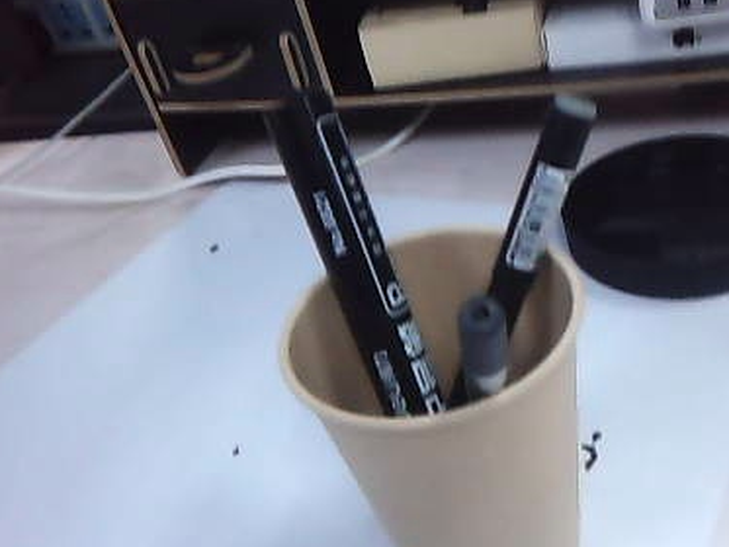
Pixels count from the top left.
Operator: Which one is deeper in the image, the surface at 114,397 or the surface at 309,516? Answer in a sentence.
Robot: The surface at 114,397, it's more distant.
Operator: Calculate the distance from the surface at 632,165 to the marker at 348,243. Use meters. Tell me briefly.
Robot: About 0.213 m apart.
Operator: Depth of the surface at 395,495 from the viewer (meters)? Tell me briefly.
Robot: Estimated at 0.213 m.
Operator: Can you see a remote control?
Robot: no
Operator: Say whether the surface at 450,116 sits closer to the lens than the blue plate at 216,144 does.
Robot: I don't see the blue plate anywhere in the frame.
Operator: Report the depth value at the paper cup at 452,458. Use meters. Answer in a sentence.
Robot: I'd say 0.196 m.
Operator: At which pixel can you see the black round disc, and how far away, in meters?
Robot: 686,213, 0.370 m
